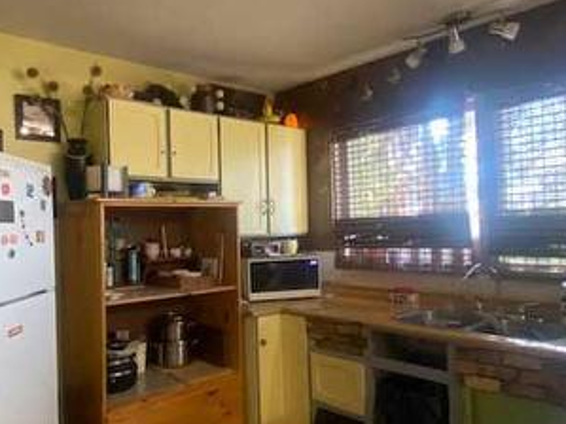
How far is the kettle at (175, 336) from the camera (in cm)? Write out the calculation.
Edge pixels: (173, 311), (173, 369)
True span ~ 33.3 cm
Apparent span = 369 - 311 = 58 px
Focal length ~ 480 px
Depth = focal length * true span / apparent span = 480 * 33.3 / 58 = 275.6 cm
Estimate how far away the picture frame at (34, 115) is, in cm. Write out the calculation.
Edge pixels: (37, 94), (37, 141)
True span ~ 25.0 cm
Apparent span = 141 - 94 = 47 px
Depth = focal length * true span / apparent span = 480 * 25.0 / 47 = 255.3 cm
